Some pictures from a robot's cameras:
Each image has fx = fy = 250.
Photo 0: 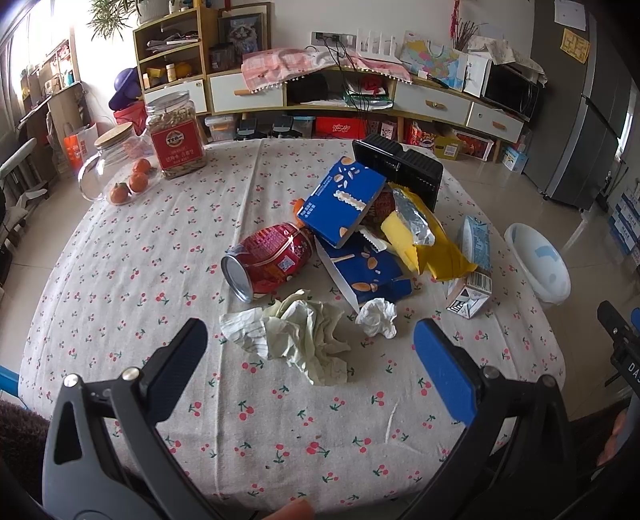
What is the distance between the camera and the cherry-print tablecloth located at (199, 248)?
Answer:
28.4 centimeters
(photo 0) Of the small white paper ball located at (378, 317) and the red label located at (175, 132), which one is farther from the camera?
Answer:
The red label
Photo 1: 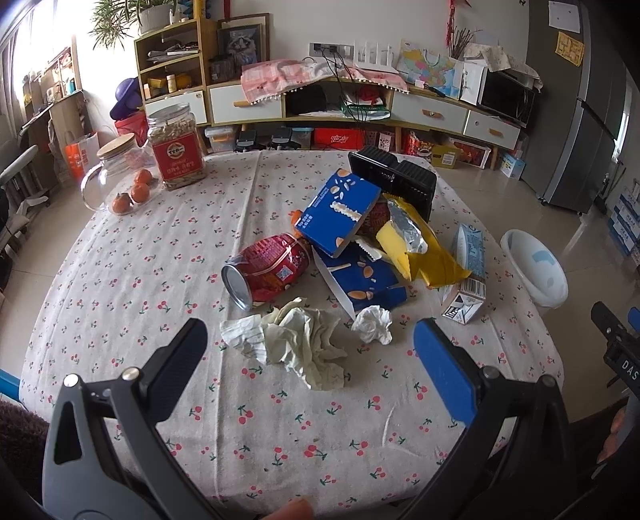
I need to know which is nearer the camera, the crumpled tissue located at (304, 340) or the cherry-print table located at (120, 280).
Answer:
The crumpled tissue
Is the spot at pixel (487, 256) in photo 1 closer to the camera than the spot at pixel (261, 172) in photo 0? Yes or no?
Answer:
Yes
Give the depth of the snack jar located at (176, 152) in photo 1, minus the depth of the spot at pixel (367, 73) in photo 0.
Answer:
-64.6 centimeters
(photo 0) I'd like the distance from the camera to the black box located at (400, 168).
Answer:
24.7 centimeters
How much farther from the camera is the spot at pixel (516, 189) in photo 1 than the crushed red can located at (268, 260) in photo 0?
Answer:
91.8 centimeters
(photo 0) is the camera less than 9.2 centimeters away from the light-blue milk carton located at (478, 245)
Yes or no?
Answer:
No
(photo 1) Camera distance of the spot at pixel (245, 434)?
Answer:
15.7 centimeters
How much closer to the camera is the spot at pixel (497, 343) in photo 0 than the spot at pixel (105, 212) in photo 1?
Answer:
17.0 centimeters
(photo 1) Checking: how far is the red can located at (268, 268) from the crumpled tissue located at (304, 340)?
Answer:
9.0 centimeters
